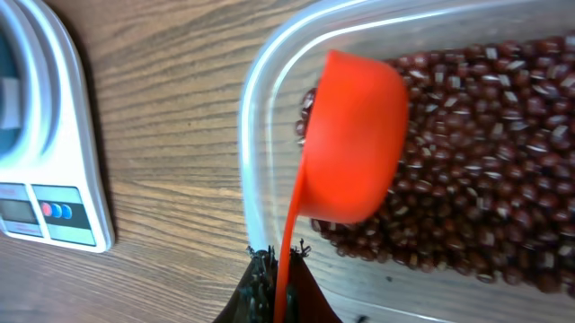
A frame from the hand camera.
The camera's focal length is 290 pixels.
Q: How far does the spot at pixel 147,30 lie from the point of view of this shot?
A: About 206 mm.
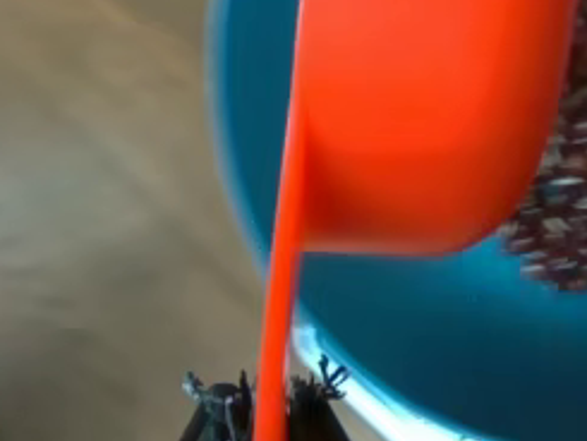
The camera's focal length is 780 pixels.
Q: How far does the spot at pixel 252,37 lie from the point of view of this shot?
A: About 203 mm.
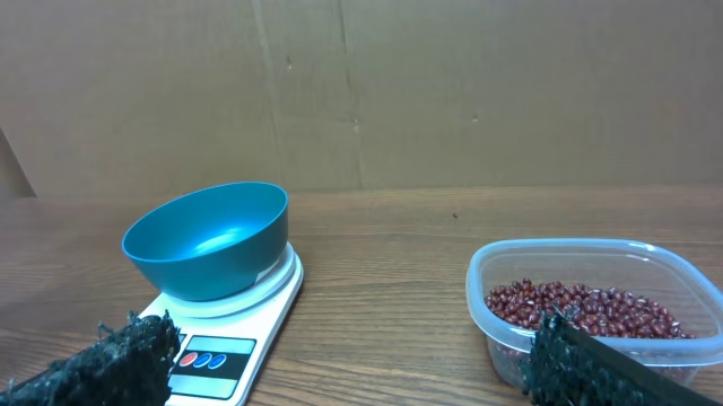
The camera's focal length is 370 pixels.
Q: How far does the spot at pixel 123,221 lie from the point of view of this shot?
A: About 664 mm.
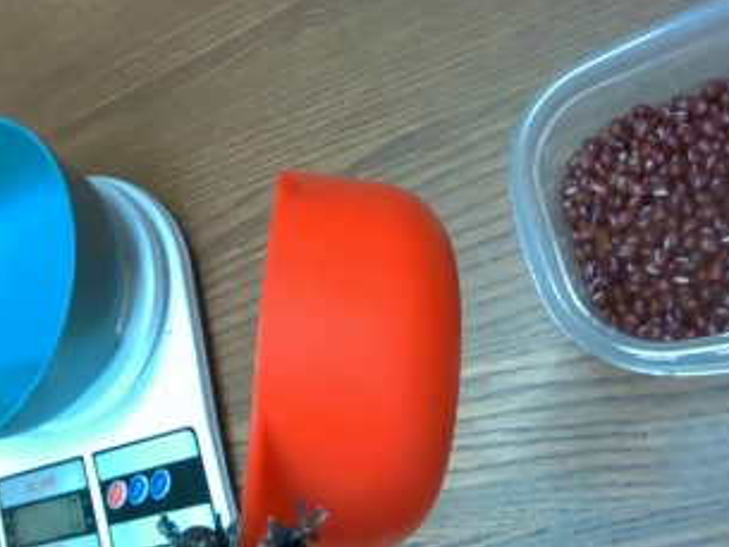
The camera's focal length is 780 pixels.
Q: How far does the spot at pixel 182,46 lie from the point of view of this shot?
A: About 460 mm.
